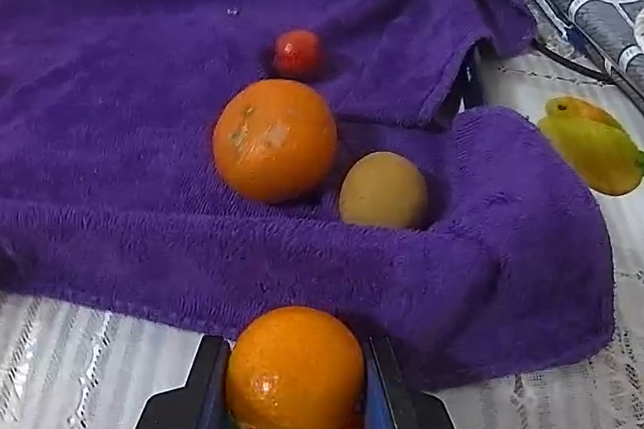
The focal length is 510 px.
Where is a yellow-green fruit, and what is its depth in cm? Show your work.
Pixel: (382, 189)
Edge pixels: (341, 186), (428, 193)
Size in the image = √((428 − 341)² + (193 − 186)²) = 87 px
Physical size ≈ 2.6 cm
Distance from the camera = focal length × physical size ÷ size in the image = 510 × 2.6 ÷ 87 = 15.2 cm
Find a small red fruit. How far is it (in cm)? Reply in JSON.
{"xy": [297, 52], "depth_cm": 20.7}
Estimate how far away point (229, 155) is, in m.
0.159
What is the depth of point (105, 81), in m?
0.235
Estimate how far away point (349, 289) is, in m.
0.122
